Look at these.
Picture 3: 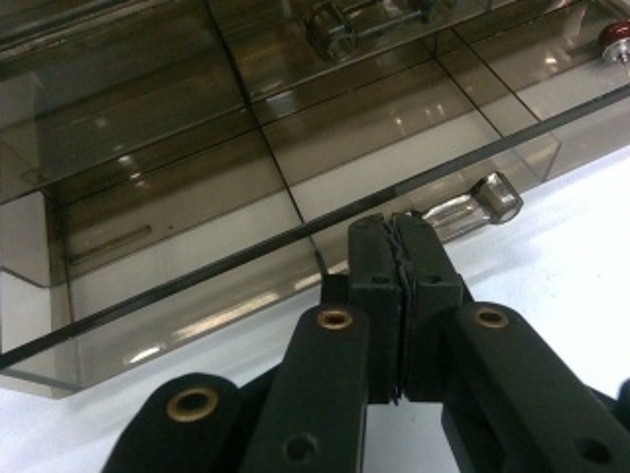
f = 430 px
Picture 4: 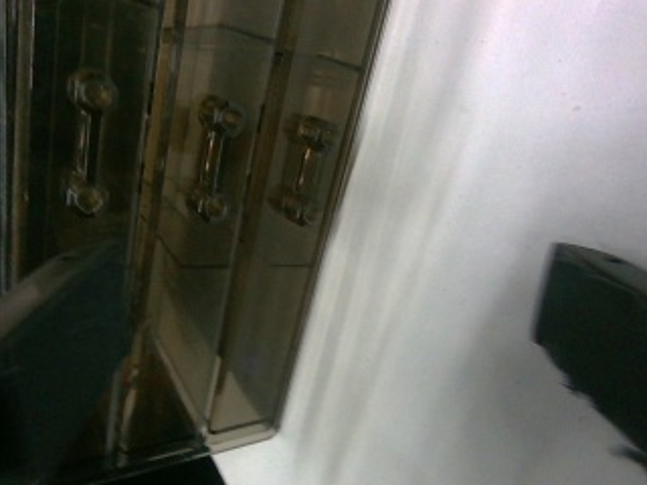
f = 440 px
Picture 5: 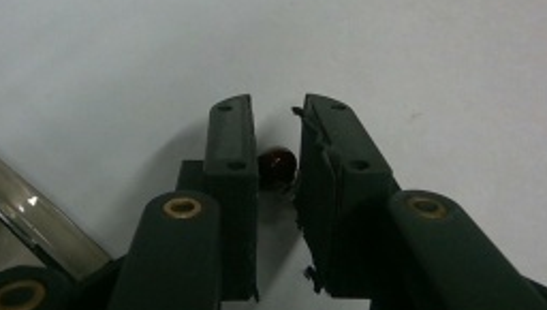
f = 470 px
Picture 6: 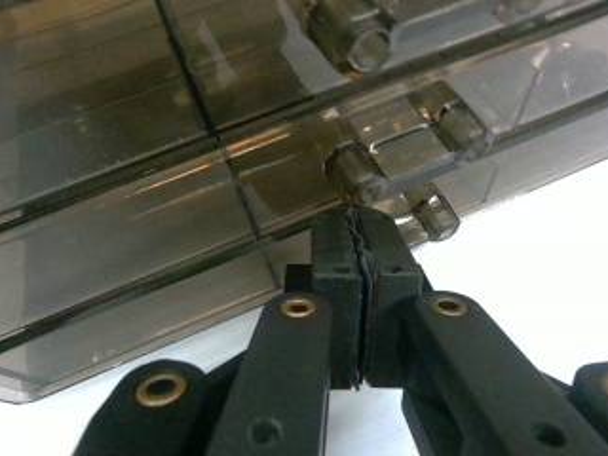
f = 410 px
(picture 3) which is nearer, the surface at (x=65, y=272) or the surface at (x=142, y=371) surface at (x=142, y=371)
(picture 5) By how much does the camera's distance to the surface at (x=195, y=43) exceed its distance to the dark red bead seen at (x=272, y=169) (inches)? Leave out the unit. 0.9
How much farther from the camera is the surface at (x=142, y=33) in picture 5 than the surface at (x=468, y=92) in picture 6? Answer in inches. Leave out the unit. 1.3
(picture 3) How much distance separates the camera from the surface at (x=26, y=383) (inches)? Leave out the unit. 3.7
